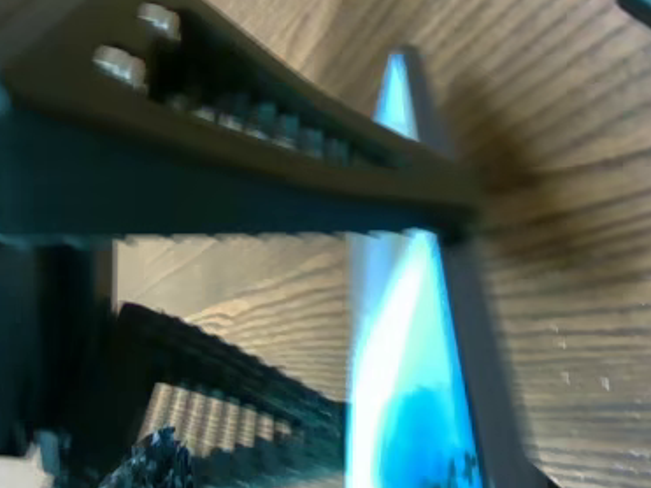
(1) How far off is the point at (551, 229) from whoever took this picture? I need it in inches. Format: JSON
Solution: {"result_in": 6.9}
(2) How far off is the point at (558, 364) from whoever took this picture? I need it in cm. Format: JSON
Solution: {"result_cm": 17.5}
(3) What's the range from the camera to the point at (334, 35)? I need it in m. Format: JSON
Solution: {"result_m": 0.266}
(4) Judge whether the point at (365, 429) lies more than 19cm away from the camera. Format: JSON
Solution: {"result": false}
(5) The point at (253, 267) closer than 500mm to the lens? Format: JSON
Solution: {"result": true}
